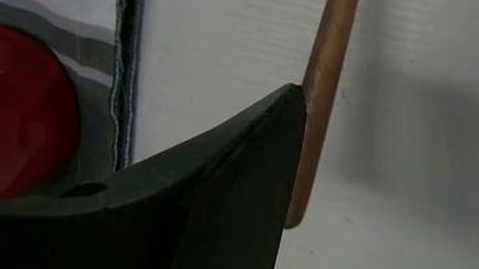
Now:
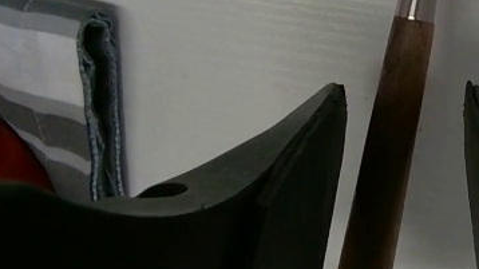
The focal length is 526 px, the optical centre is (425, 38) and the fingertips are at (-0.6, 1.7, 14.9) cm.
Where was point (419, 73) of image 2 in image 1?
out of view
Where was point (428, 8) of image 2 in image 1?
out of view
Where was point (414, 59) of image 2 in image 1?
out of view
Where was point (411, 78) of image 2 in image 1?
[346, 1]
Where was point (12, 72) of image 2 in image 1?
[65, 3]
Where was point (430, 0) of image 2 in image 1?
out of view
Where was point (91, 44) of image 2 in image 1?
out of view
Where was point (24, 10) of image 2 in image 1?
out of view
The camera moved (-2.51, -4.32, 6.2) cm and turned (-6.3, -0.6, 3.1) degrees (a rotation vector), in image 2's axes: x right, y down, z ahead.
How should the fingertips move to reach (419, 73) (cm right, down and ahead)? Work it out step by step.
In image 1: out of view, so can't triangulate
Depth ≈ 13.1 cm
Right of the camera = (x - centre x) × depth / focal length = (419 - 425) × 13.1 / 526 = -0.1 cm
Down from the camera = (y - centre y) × depth / focal length = (73 - 38) × 13.1 / 526 = 0.9 cm
From the fingertips = (right, down, depth) - fingertips = (-0.1, 0.9, 13.1) - (-0.6, 1.7, 14.9) = (0.5, -0.8, -1.8) cm
Between the fingers? no
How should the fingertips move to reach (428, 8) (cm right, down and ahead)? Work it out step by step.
In image 1: out of view, so can't triangulate
Depth ≈ 13.2 cm
Right of the camera = (x - centre x) × depth / focal length = (428 - 425) × 13.2 / 526 = 0.1 cm
Down from the camera = (y - centre y) × depth / focal length = (8 - 38) × 13.2 / 526 = -0.8 cm
From the fingertips = (right, down, depth) - fingertips = (0.1, -0.8, 13.2) - (-0.6, 1.7, 14.9) = (0.7, -2.5, -1.7) cm
Between the fingers? no
